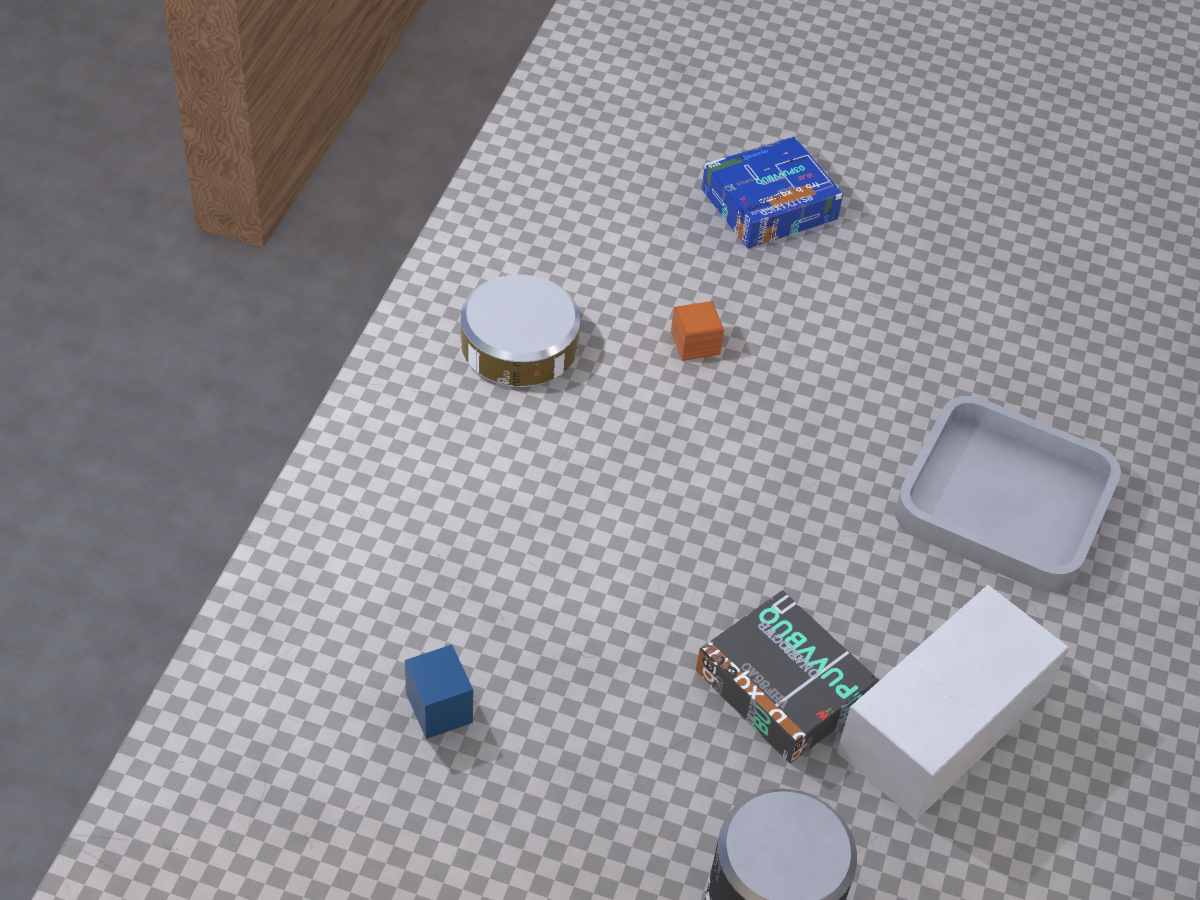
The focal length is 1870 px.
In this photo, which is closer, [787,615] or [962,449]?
[787,615]

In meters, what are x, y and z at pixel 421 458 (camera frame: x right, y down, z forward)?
(-0.122, 0.006, 1.279)

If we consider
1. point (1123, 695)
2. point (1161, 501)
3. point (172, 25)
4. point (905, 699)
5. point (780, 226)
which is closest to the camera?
point (905, 699)

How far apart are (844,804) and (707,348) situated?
0.368 meters

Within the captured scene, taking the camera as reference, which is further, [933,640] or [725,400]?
[725,400]

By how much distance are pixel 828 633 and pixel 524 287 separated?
0.347 meters

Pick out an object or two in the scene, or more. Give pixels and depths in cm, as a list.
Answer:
- block (439, 691): 111.7 cm
- cube (697, 330): 133.1 cm

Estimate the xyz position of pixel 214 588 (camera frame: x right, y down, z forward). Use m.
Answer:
(-0.248, 0.089, 1.201)

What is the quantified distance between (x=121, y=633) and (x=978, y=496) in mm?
1098

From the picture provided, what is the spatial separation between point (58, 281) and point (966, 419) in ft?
4.652

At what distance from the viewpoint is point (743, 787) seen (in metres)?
1.131

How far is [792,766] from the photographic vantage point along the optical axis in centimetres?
114.2

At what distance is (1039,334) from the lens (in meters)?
1.389

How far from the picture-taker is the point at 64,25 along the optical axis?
8.818ft

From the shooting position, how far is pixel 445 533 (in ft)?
4.068

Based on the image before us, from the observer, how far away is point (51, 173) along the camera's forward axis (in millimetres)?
2490

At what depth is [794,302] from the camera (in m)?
1.396

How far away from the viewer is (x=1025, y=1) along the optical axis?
1650mm
